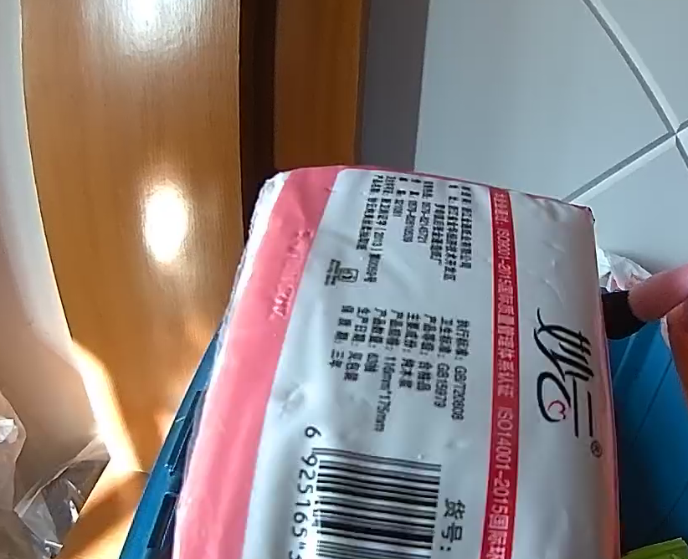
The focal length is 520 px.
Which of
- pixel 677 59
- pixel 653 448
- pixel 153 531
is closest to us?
pixel 153 531

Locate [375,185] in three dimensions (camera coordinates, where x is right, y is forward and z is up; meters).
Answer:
(0.007, 0.110, 0.021)

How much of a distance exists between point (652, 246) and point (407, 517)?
2.491 ft

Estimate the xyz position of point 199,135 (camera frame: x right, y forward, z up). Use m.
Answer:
(-0.163, 0.555, 0.169)

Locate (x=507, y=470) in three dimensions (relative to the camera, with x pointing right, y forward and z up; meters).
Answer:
(0.025, 0.072, -0.029)

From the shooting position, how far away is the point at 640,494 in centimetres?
40.7

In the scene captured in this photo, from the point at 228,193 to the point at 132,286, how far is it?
0.20 m

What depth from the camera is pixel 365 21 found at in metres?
0.53

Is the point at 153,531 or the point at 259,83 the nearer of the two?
the point at 153,531

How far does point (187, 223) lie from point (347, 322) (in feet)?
1.83

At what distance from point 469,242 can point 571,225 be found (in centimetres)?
2.5

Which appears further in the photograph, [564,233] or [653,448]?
[653,448]

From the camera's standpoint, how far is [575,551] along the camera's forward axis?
6.5 cm

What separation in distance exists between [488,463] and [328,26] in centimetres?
55.2

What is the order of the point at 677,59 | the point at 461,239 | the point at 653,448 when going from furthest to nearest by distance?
the point at 677,59
the point at 653,448
the point at 461,239

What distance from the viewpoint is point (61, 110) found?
55.8 cm

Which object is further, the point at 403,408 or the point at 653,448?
the point at 653,448

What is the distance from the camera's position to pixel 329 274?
0.310ft

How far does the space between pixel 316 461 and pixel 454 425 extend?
0.073 ft

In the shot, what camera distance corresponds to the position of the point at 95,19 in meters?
0.50

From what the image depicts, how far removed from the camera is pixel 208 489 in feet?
0.25

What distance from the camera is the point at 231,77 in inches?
20.57

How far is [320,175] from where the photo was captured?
0.372 feet
